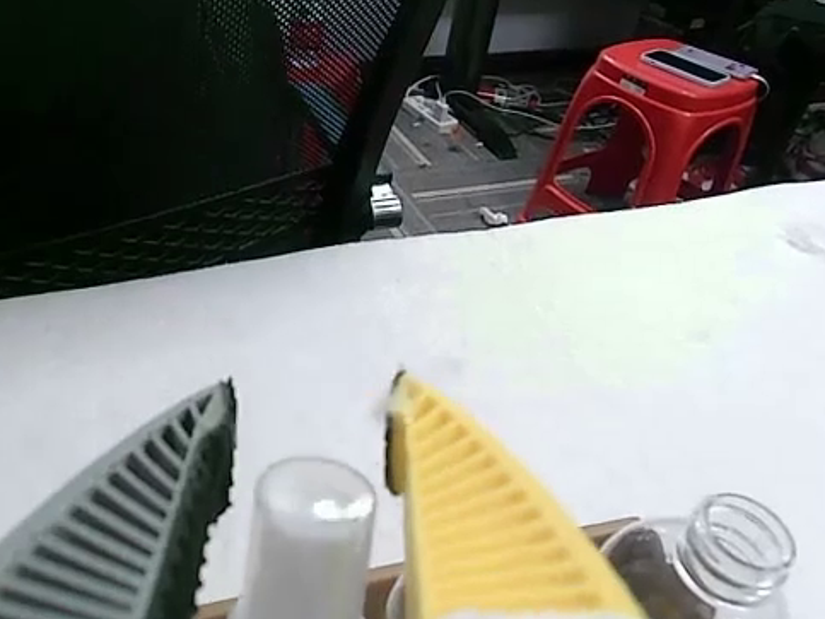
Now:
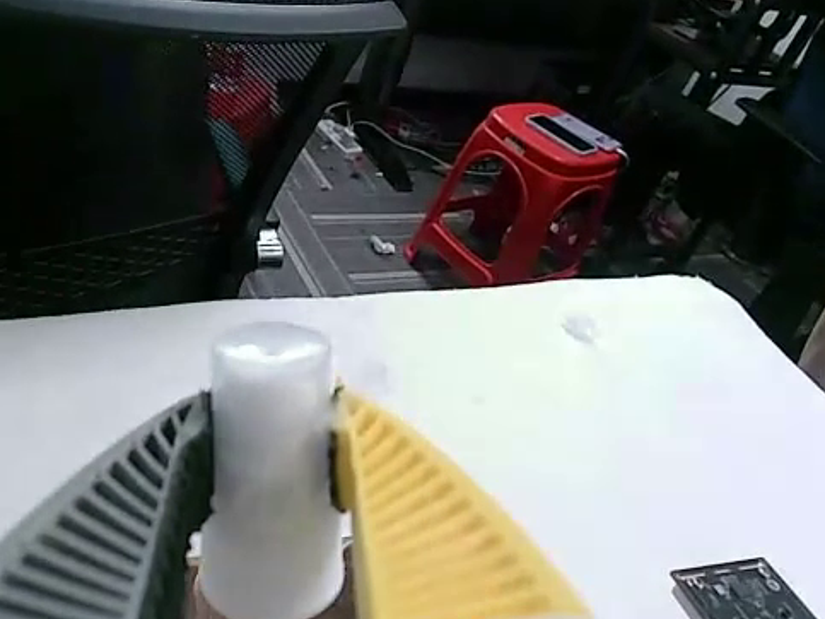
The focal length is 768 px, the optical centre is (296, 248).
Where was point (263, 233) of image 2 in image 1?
[376, 188]
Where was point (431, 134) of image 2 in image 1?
[530, 96]
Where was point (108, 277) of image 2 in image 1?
[206, 252]
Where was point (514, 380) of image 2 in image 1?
[741, 309]
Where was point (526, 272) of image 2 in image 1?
hidden
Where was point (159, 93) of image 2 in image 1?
[242, 4]
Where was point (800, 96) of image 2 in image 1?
out of view
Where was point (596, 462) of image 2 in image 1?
out of view
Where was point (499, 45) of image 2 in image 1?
out of view
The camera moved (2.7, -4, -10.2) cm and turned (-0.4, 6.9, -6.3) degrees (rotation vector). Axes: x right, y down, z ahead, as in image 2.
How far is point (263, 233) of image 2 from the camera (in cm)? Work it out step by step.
In image 1: (376, 188)
Lens distortion: small
With the camera's turn undone = (376, 188) rotated by (0.4, -6.9, 6.3) degrees = (290, 187)
Parallax in y = 187 - 233 = -46 px
Pixels from centre = 187 - 248 = -61 px
Depth = (focal length × move down - pixels from centre × move ahead) / parallax = (768 × (-4) - (-61) × (-10.2)) / (-46) = (-3072 - 622.2) / (-46) = -3694.2 / (-46) = 80.3 cm
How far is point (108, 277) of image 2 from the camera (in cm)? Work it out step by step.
In image 1: (206, 252)
Lens distortion: small
With the camera's turn undone = (206, 252) rotated by (0.4, -6.9, 6.3) degrees = (111, 231)
Parallax in y = 231 - 277 = -46 px
Pixels from centre = 231 - 248 = -17 px
Depth = (focal length × move down - pixels from centre × move ahead) / parallax = (768 × (-4) - (-17) × (-10.2)) / (-46) = (-3072 - 173.4) / (-46) = -3245.4 / (-46) = 70.6 cm
